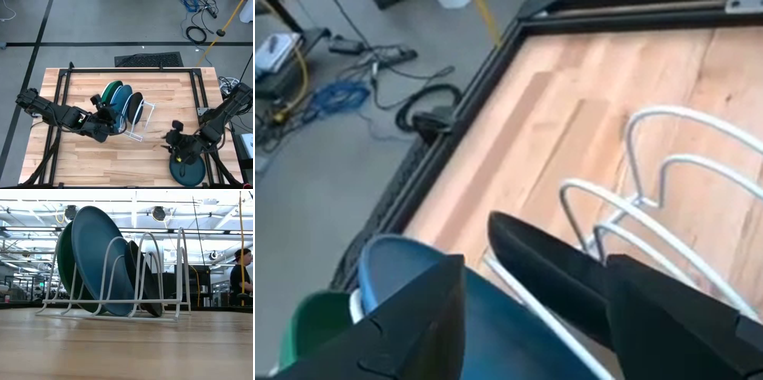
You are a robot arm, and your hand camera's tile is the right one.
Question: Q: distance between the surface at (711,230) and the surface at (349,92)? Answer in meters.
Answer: Around 2.575 meters

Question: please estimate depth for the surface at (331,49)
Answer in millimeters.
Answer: Around 3137 millimeters

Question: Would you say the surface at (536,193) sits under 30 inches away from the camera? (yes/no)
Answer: Yes

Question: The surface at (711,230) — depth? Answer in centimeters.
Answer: Around 46.1 centimeters

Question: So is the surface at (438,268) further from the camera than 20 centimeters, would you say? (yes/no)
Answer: No

